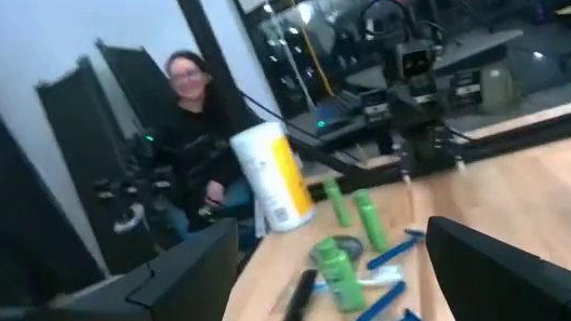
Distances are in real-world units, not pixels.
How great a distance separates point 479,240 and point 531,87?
3524 mm

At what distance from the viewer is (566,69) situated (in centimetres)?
269.0

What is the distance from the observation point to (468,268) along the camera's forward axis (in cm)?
8.1

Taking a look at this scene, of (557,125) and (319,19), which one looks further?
(319,19)

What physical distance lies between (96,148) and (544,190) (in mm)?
2106

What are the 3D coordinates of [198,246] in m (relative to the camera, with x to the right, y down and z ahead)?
(-0.020, 0.020, 0.083)

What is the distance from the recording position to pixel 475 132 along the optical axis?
0.80m

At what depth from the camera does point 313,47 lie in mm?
3392

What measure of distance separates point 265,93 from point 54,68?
168.8 cm

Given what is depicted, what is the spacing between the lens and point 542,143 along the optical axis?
63.1cm

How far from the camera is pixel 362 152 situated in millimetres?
1138

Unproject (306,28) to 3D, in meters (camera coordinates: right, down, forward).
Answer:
(0.209, -1.260, 3.362)

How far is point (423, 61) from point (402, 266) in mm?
311

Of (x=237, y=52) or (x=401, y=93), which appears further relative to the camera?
(x=237, y=52)

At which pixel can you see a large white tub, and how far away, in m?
(275,175), 0.698 m

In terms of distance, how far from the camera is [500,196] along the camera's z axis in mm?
534

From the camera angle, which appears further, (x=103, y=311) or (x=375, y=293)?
(x=375, y=293)

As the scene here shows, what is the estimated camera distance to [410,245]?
1.657 ft
